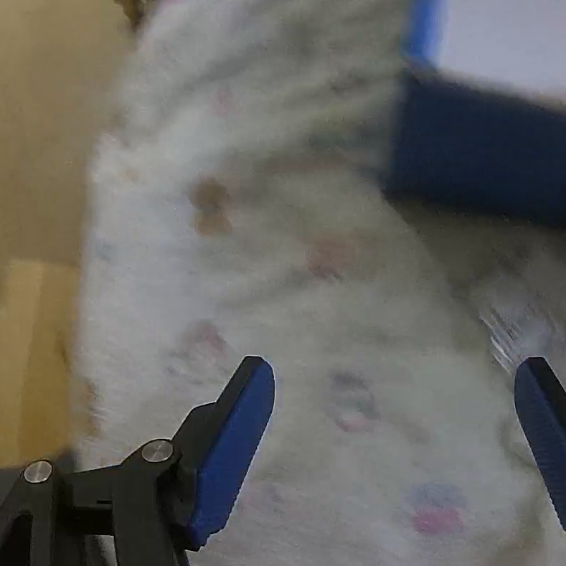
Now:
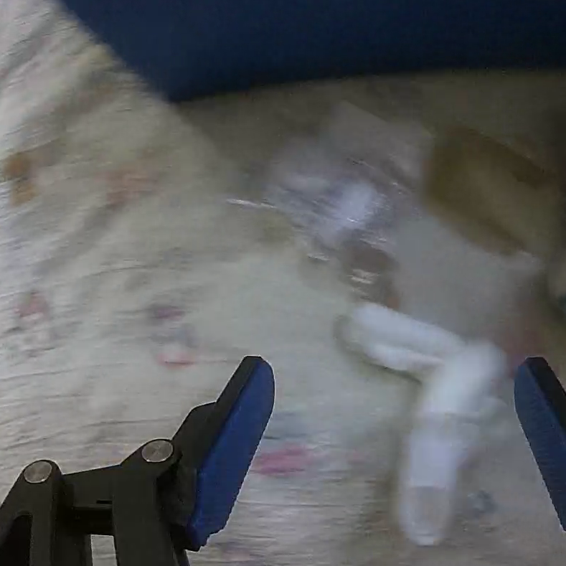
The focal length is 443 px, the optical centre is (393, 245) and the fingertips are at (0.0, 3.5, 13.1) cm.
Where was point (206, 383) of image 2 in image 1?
[376, 451]
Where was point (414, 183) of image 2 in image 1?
out of view
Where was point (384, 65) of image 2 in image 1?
out of view
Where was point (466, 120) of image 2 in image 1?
out of view
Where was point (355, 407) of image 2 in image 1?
[500, 489]
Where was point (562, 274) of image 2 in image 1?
out of view
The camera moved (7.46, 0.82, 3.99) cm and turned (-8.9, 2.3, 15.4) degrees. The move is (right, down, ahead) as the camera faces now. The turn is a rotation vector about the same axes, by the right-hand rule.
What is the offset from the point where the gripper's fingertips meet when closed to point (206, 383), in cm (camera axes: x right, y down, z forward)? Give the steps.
Same point in image 1: (376, 451)
Lens distortion: too large to triangulate
Depth by eye ≈ 14.3 cm
Right of the camera ≈ -6.7 cm
Down from the camera ≈ 4.9 cm
From the fingertips = (right, down, depth) − fingertips = (-6.7, 4.9, 14.3) − (0.0, 3.5, 13.1) = (-6.7, 1.4, 1.2) cm
Between the fingers? no
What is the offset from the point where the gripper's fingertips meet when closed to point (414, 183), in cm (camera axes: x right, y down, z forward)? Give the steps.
Same point in image 1: out of view, so can't triangulate
Depth by eye ≈ 16.6 cm
Right of the camera = (x − centre x) × depth / focal length = (414 − 393) × 16.6 / 443 = 0.8 cm
Down from the camera = (y − centre y) × depth / focal length = (183 − 245) × 16.6 / 443 = -2.3 cm
From the fingertips = (right, down, depth) − fingertips = (0.8, -2.3, 16.6) − (0.0, 3.5, 13.1) = (0.8, -5.8, 3.5) cm
Between the fingers? no
